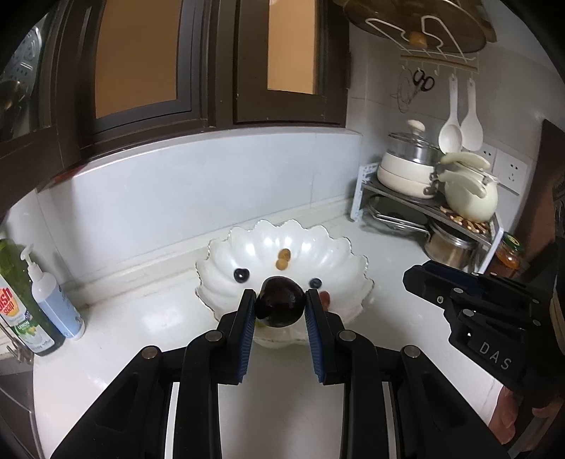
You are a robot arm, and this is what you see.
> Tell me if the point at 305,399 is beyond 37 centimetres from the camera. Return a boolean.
False
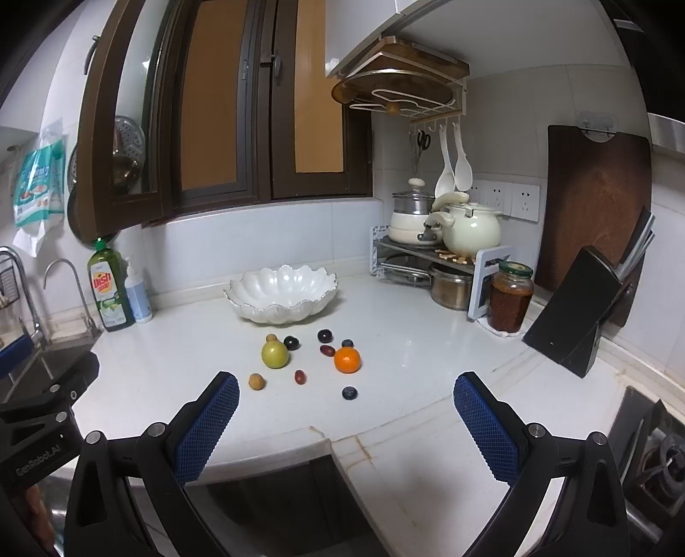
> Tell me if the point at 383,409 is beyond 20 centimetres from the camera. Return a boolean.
True
